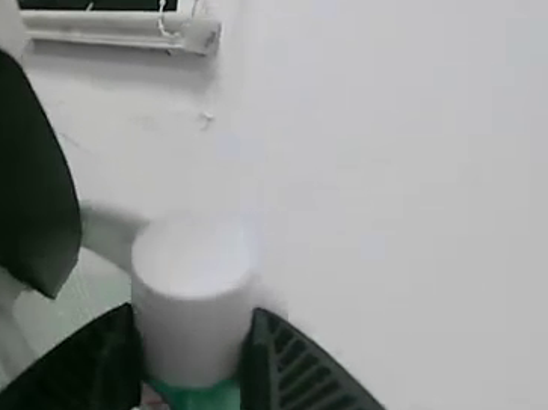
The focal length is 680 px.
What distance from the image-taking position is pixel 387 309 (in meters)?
0.508

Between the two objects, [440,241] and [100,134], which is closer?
[440,241]

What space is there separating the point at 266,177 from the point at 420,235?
0.141 m

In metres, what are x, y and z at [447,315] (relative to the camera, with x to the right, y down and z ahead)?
(0.119, 0.076, 0.479)

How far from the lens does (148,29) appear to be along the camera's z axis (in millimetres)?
615

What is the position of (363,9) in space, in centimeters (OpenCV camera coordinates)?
(6.4, -14.0, 49.0)

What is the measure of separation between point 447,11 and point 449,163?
3.92 inches

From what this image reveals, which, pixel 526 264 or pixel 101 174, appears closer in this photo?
pixel 526 264

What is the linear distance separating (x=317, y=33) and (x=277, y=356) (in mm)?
434

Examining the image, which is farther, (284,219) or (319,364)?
(284,219)

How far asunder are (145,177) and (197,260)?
54.9cm

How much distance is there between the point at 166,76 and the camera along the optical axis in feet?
2.041

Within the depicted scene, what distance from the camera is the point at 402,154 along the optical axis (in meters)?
0.480

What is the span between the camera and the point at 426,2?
18.09 inches

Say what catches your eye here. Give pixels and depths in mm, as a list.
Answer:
- glue stick (189, 308): 111 mm

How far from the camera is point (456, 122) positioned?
45.3cm

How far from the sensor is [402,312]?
1.641ft

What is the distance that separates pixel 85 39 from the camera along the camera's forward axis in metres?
0.680
